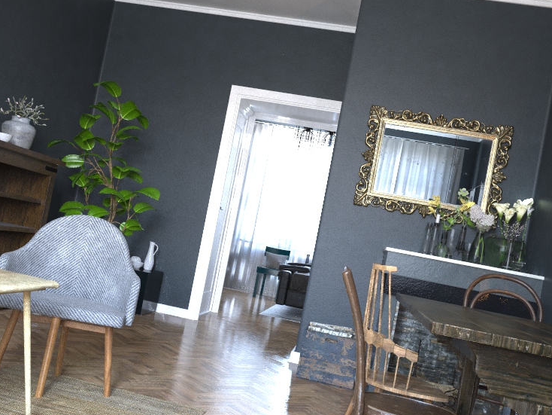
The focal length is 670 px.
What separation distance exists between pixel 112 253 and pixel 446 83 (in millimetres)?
3010

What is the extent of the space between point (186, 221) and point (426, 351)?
2634 millimetres

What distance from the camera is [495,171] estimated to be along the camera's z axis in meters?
4.96

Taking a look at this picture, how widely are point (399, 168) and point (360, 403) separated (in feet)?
10.3

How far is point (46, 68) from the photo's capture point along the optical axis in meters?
5.55

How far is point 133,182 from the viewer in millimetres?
6502

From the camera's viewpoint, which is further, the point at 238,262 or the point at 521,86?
the point at 238,262

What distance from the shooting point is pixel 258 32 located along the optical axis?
647 centimetres

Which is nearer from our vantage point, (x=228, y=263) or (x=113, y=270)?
(x=113, y=270)

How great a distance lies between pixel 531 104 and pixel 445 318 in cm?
343

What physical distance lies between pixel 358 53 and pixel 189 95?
1.98 meters

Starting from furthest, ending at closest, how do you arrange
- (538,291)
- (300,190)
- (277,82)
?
(300,190) > (277,82) > (538,291)

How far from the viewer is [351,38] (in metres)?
6.36

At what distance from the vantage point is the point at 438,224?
4835 millimetres

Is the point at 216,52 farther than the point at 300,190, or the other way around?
the point at 300,190

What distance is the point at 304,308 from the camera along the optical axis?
5.08 metres

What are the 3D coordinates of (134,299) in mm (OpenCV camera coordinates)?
(-644, 419, 3013)

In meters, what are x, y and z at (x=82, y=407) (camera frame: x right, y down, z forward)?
(-0.83, 0.86, 2.81)

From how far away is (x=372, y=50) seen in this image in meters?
5.18

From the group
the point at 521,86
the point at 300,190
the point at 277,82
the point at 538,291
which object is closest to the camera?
the point at 538,291

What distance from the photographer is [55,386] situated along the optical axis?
10.0ft

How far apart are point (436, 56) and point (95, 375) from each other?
3400mm

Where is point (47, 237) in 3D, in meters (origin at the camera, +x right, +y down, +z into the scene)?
(-1.11, 0.15, 3.19)
